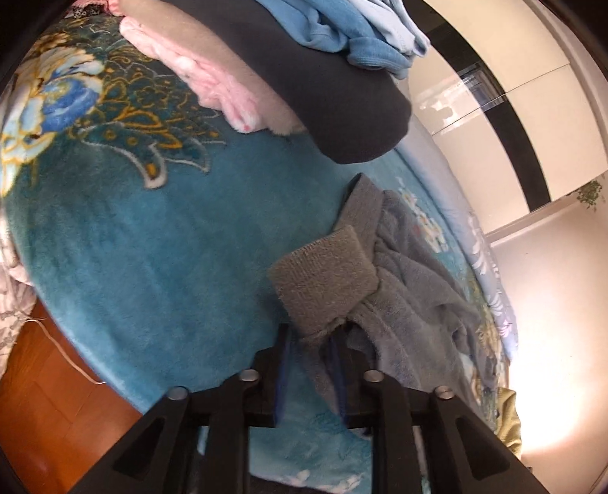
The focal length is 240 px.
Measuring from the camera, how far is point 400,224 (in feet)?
0.893

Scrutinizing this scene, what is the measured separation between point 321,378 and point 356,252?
0.089 m

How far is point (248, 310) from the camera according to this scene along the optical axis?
0.137m

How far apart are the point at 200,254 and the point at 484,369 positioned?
67.6 centimetres

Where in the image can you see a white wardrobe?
[507,125]

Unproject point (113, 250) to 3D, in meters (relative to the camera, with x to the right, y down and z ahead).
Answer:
(-0.105, 0.000, 0.097)

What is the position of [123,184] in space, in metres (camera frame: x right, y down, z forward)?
(-0.113, -0.042, 0.111)

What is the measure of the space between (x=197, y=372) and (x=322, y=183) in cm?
21.4

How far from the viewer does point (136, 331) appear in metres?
0.092

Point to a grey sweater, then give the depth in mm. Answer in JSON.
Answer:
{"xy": [414, 282], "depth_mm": 230}

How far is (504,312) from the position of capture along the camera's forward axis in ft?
2.282

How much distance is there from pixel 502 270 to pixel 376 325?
3.756m

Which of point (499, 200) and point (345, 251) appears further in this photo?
point (499, 200)

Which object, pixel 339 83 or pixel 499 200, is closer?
pixel 339 83

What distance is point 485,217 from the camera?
1.639 meters

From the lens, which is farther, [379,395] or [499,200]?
[499,200]

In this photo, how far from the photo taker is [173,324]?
106mm

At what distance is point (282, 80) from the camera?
13.8 centimetres

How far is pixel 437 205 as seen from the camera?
0.607 metres
